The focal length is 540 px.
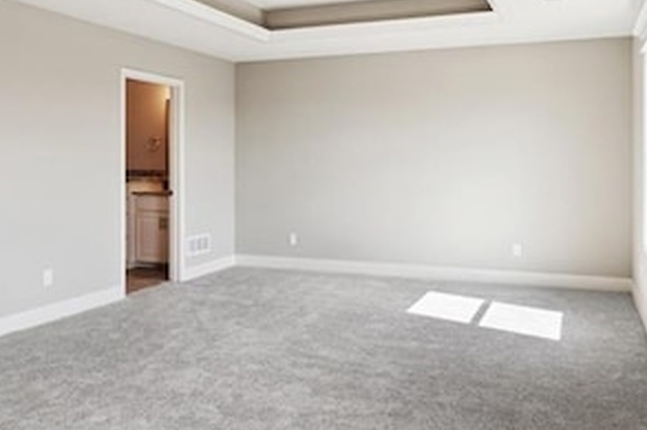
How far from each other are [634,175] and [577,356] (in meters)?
2.12

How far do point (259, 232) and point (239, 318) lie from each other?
6.98 feet

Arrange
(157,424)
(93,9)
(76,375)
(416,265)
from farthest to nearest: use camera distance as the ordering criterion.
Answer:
1. (416,265)
2. (93,9)
3. (76,375)
4. (157,424)

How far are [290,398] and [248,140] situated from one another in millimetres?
4029

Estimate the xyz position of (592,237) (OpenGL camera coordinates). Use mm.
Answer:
(2643, -195, -5054)

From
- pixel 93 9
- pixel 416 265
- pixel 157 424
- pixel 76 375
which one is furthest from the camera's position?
pixel 416 265

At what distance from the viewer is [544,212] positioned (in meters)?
5.23

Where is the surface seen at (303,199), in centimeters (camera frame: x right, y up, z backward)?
(-19, 22, -628)

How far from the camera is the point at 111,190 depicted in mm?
5083

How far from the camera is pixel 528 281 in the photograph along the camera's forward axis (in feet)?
17.6

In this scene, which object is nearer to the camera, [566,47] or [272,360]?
[272,360]

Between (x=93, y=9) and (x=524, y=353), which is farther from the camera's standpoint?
(x=93, y=9)

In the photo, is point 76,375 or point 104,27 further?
point 104,27

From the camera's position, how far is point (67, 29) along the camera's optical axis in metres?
4.50

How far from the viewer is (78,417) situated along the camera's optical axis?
9.52ft

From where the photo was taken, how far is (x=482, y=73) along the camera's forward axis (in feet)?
17.4

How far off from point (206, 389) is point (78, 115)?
274 cm

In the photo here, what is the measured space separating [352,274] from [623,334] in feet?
9.40

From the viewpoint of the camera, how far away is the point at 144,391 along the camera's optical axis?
3183 millimetres

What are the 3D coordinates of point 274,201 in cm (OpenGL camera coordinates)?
(-53, 20, -643)

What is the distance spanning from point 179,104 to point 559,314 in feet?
13.7

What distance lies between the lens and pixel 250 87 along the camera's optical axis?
253 inches

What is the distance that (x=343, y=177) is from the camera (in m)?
6.07
